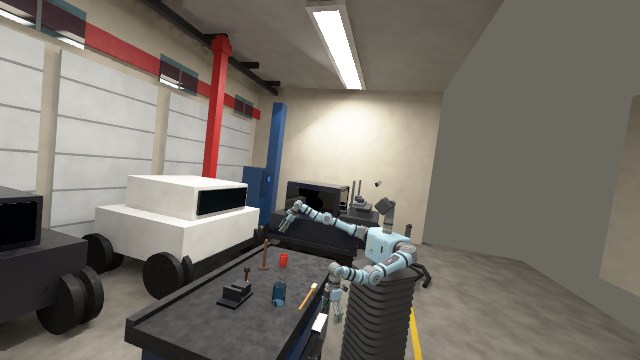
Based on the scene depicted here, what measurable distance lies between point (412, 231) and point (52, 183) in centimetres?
709.9

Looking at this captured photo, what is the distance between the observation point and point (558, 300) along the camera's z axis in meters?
4.051

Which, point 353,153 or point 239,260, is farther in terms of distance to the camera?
point 353,153

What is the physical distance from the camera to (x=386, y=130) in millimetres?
6673

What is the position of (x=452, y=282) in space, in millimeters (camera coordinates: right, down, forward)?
(2370, 1834, 4249)

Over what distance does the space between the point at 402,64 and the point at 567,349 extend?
16.679ft

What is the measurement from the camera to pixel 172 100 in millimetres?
4669

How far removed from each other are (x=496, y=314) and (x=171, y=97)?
21.508 feet

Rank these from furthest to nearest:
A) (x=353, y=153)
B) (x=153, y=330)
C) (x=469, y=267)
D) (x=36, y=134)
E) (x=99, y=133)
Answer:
(x=353, y=153) → (x=469, y=267) → (x=99, y=133) → (x=36, y=134) → (x=153, y=330)

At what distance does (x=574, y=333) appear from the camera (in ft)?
10.211

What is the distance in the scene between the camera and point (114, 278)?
3061 mm

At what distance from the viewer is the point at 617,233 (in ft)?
17.315

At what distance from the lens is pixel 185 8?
3999 millimetres

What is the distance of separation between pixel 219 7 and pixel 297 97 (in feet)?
12.016

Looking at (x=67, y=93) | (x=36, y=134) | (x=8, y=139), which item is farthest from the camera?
(x=67, y=93)

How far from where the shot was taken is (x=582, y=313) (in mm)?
3691

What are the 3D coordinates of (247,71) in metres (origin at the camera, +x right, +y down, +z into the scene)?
(-1.810, -2.709, 5.930)

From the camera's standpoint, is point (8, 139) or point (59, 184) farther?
point (59, 184)

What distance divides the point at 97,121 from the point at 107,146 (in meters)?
0.387

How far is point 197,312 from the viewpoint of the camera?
3.977ft

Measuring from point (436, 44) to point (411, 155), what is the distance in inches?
115.93

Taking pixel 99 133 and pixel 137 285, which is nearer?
pixel 137 285

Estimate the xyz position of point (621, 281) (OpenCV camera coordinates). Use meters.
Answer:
(6.411, 2.158, 5.051)
